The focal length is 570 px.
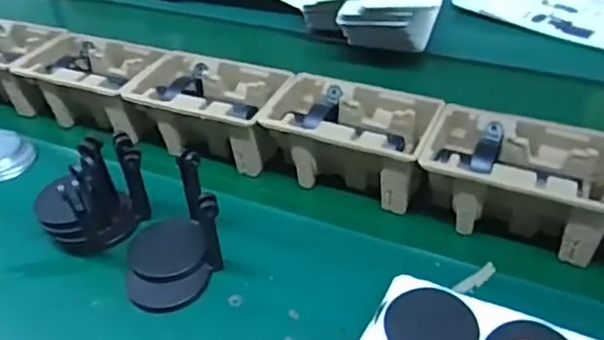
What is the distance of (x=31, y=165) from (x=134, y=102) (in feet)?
0.647

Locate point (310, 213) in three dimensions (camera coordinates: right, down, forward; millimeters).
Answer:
(12, 64, 828)

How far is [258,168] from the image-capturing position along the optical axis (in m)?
0.844

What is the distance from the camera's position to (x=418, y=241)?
2.496ft

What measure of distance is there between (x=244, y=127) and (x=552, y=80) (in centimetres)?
68.5

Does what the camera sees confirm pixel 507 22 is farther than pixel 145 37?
No

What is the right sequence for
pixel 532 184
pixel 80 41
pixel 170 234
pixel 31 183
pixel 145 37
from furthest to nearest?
pixel 145 37 → pixel 80 41 → pixel 31 183 → pixel 170 234 → pixel 532 184

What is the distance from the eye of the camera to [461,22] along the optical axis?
1224 mm

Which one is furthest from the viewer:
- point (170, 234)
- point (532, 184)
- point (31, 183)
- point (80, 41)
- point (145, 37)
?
point (145, 37)

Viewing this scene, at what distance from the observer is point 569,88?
110.0 centimetres

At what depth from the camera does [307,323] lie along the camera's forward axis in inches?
24.69

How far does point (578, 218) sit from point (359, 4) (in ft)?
1.988

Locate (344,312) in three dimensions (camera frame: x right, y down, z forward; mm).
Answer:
(47, 158, 631)

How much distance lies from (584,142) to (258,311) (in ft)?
1.470

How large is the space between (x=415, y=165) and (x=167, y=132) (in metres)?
0.384

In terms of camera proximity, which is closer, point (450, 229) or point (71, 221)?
point (71, 221)

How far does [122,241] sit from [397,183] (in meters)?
0.368

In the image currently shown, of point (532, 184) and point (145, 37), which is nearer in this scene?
point (532, 184)

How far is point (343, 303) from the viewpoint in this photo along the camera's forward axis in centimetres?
64.2

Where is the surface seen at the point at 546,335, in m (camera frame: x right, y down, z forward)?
(0.242, 0.164, 0.564)

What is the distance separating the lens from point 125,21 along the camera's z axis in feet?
4.909

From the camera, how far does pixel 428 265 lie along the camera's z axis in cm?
68.7

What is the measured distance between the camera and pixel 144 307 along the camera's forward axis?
66.5 centimetres
